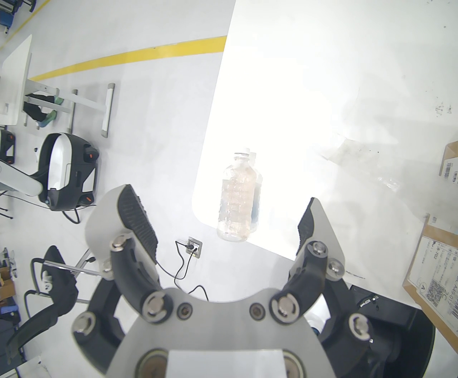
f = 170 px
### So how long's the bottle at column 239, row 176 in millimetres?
~191 mm

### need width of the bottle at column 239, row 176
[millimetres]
~63 mm

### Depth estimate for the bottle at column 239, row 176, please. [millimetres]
~352 mm

